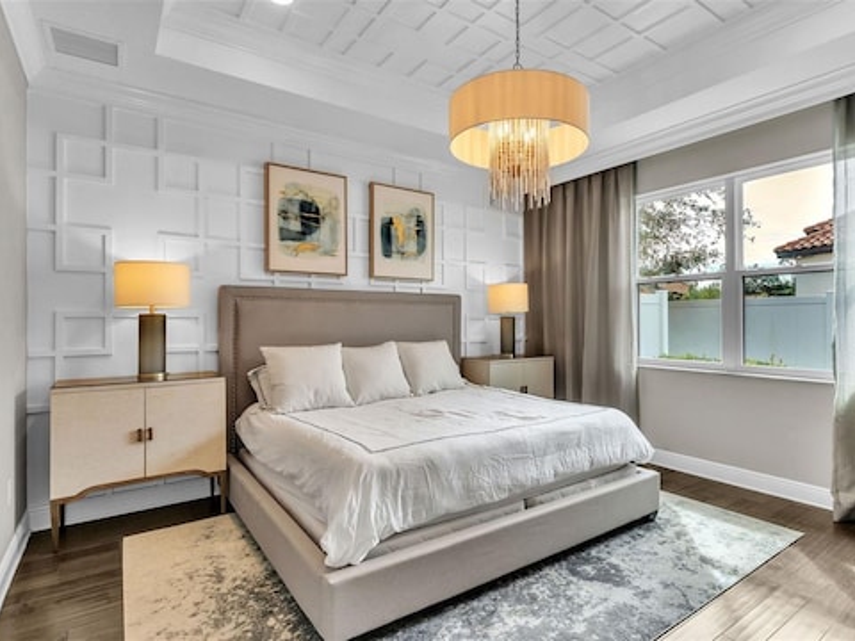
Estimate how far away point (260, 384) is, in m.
3.270
